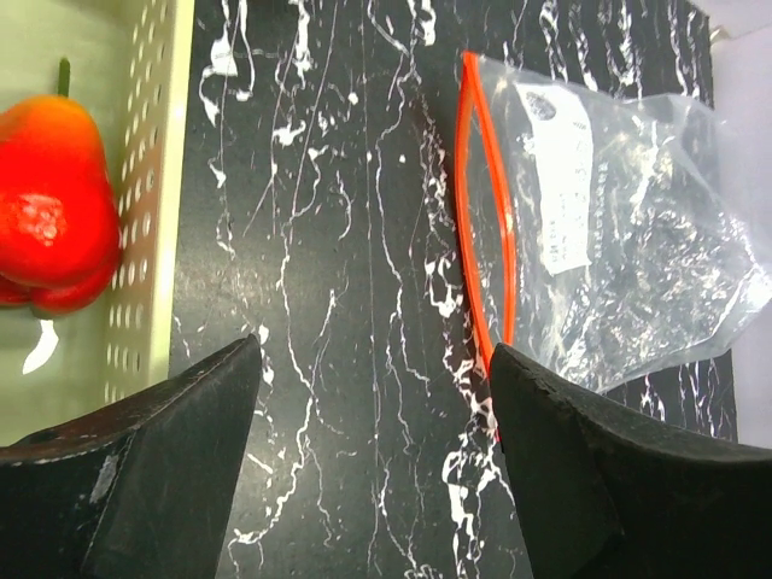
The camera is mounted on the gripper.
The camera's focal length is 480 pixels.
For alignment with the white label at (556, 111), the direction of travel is right.
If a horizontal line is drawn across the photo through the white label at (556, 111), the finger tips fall below it.
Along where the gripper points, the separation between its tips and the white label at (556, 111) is 8.6 inches.
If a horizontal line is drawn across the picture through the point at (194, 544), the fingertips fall above it.
